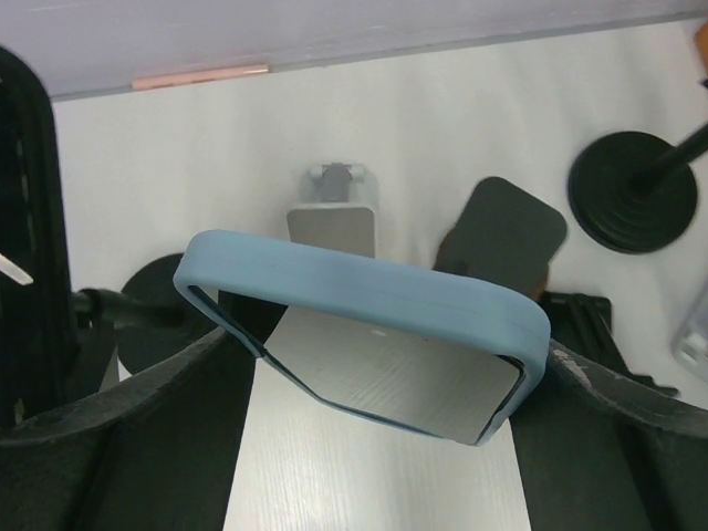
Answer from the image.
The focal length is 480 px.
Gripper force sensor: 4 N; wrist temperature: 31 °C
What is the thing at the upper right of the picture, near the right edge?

It is a black stand with a round base and a pole.

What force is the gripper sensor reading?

4 N

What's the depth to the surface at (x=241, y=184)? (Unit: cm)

43.1cm

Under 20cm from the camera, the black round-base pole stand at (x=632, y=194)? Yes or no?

no

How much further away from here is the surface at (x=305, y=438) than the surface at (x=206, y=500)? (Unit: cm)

27.2cm

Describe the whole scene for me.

The camera looks down at a white surface with several stands and black items on it. Two dark gripper fingers reach in from the bottom corners, with a light blue rounded frame between them. A pale grey strip runs along the top of the view.

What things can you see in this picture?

There is a light blue rounded frame or case, dark gripper fingers, black round-base stands, a small grey and white stand, a dark rounded panel and some other black items on a white surface.

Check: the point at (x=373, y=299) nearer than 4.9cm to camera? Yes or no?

no

